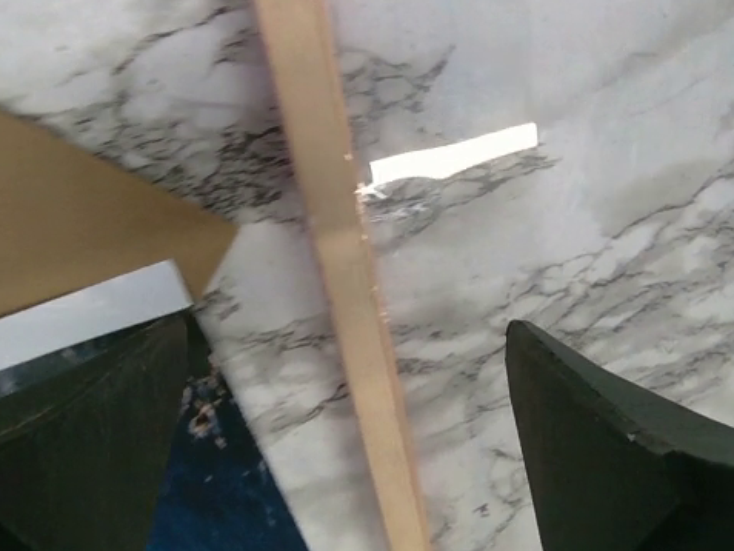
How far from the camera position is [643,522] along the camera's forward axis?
74mm

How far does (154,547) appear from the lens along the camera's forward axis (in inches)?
9.48

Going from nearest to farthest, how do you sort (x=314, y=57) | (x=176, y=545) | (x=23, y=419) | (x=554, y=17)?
1. (x=23, y=419)
2. (x=314, y=57)
3. (x=554, y=17)
4. (x=176, y=545)

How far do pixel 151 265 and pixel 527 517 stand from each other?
22.3 centimetres

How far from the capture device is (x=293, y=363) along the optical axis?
223 millimetres

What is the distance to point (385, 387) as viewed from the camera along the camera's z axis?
22.5 centimetres

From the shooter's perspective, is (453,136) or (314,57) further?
(453,136)

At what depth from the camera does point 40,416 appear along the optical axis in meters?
0.09

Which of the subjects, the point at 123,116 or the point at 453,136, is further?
the point at 453,136

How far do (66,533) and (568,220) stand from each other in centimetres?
19.3

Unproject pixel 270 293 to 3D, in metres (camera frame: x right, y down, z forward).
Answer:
(-0.033, 0.006, 0.208)

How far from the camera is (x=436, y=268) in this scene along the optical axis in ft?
0.73

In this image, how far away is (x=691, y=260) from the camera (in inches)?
10.05

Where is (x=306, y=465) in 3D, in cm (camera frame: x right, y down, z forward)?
(-2.4, 7.7, 24.7)

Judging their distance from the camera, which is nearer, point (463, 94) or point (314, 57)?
point (314, 57)

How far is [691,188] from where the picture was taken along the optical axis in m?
0.24

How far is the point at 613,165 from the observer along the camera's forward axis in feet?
0.73

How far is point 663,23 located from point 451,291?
11.9cm

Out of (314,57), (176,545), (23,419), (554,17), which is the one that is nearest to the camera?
(23,419)

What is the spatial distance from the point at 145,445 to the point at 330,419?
0.12 metres

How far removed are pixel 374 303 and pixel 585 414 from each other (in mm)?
121

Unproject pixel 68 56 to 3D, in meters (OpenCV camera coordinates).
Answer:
(-0.081, -0.059, 0.160)

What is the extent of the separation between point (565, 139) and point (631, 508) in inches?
6.31
